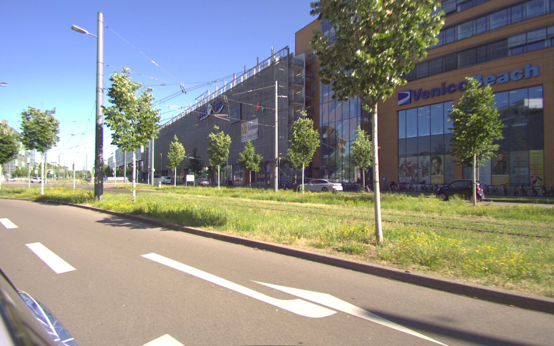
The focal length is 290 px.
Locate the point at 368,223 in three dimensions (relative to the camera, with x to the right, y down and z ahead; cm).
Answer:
(319, 165, 953)

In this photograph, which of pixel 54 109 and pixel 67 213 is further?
pixel 54 109

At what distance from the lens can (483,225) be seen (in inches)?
376

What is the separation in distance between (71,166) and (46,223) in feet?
78.5

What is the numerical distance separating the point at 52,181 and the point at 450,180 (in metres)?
89.0

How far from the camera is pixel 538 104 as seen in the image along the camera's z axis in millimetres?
29942

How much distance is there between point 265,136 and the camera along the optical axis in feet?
178

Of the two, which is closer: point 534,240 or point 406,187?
point 534,240

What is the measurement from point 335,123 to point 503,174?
2068 centimetres

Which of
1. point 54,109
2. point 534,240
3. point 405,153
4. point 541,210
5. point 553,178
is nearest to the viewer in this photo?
point 534,240

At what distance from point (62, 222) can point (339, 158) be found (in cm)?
3857

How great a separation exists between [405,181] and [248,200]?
25.5 m

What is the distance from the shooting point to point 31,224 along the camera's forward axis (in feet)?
30.8

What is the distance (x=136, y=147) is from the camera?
13.0 meters

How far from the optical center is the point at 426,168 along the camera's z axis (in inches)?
1390

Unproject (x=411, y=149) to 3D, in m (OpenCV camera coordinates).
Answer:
(17.75, -2.80, 36.76)

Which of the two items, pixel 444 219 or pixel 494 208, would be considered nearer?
pixel 444 219

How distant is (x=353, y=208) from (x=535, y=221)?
7.23m

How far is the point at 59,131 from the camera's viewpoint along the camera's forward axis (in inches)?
839

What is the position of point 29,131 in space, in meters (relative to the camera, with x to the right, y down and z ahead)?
(-16.19, -2.63, 19.19)

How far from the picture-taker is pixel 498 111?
13669 mm

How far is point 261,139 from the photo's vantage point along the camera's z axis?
54978 millimetres

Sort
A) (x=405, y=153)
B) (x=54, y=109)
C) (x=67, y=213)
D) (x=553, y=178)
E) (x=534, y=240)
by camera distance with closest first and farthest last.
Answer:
(x=534, y=240) < (x=67, y=213) < (x=54, y=109) < (x=553, y=178) < (x=405, y=153)
